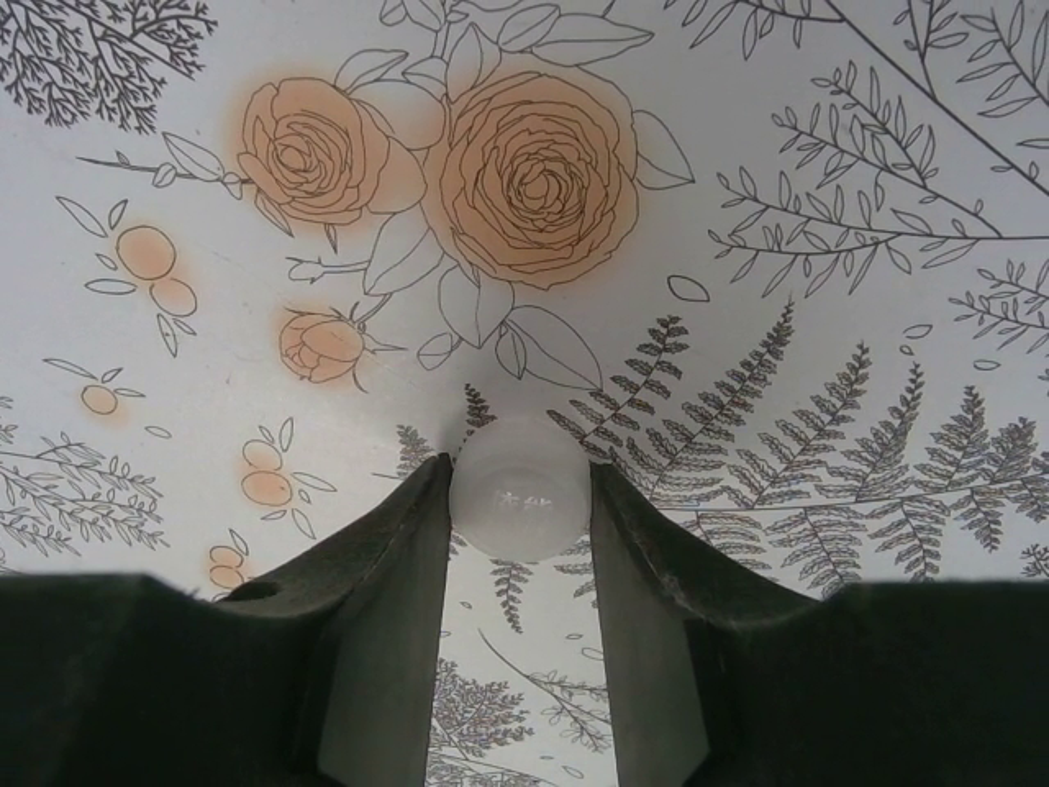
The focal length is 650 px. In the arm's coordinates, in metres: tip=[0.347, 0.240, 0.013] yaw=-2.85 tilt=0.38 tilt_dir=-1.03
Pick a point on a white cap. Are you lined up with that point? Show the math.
White cap: pixel (522, 489)
Spot straight below the gripper: (520, 473)
Offset right in the picture ≈ 0.002 m
Offset up in the picture ≈ 0.007 m (measured in the arm's xy plane; from this camera angle, the point appears below the landing spot)
Picture right, in the arm's axes = (cos(yaw), sin(yaw)) = (cos(-2.85), sin(-2.85)) = (-0.958, -0.287)
Picture up, in the arm's axes = (-sin(yaw), cos(yaw)) = (0.287, -0.958)
Move = offset right × picture right + offset up × picture up = 0.002 × (-0.958, -0.287) + 0.007 × (0.287, -0.958) = (0.000, -0.007) m
New position = tip + move = (0.347, 0.240) + (0.000, -0.007) = (0.347, 0.233) m
Distance to move = √(0.000² + (-0.007)²) = 0.007 m
Lined up (within 0.02 m)? 0.007 < 0.02, so yes
